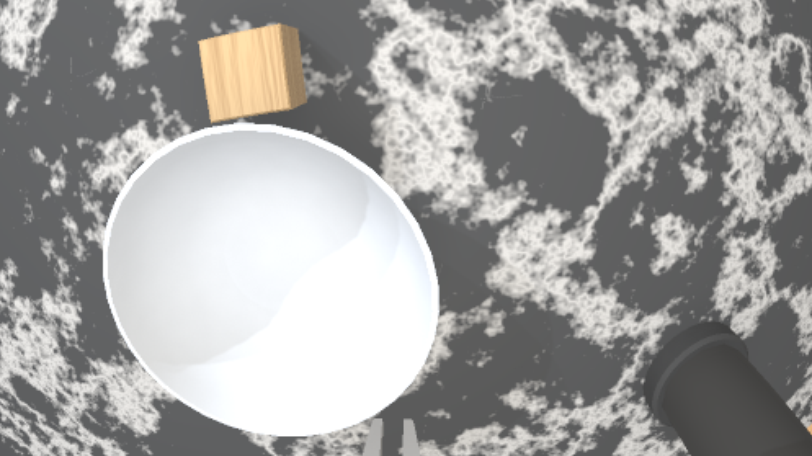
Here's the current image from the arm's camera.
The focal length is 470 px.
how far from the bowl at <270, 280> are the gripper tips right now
approximately 16.5 cm
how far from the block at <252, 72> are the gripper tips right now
approximately 15.6 cm
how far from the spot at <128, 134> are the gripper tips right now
approximately 22.4 cm
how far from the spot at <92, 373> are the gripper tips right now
approximately 30.5 cm
